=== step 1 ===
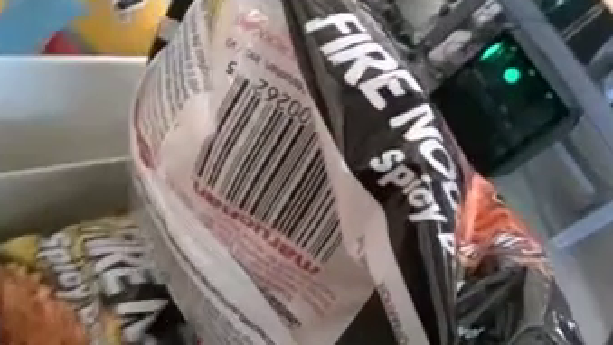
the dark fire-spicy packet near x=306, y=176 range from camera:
0.11 meters
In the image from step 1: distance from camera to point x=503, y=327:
0.08 meters
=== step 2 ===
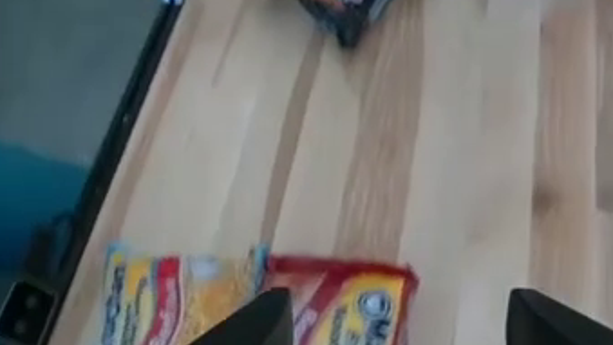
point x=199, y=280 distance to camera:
0.37 meters
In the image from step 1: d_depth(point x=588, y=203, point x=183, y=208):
2.82 meters
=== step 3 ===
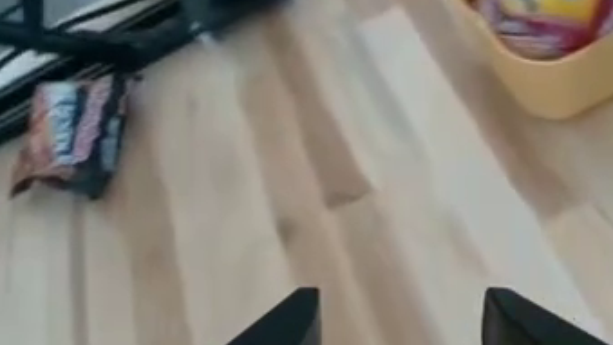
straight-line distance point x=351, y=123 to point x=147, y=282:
0.22 meters
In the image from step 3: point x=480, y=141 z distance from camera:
0.44 meters
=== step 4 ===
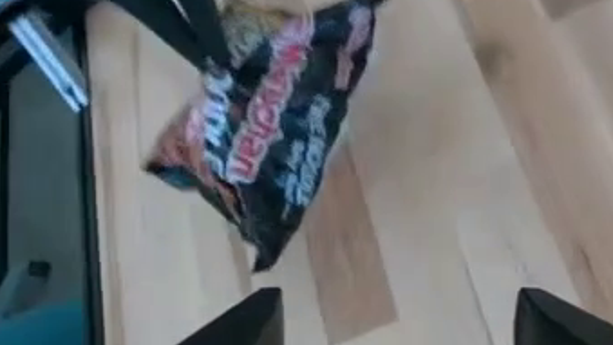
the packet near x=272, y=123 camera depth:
0.27 meters
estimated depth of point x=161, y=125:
0.48 meters
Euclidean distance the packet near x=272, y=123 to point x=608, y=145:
0.16 meters
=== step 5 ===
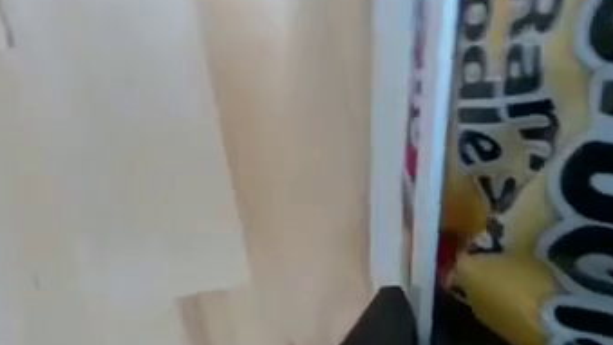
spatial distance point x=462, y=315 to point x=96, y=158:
0.10 meters
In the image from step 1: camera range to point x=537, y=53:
2.67 meters
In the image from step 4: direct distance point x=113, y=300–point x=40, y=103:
2.06 meters
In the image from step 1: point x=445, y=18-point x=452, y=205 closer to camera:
Point x=452, y=205
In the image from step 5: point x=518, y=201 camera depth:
0.08 meters
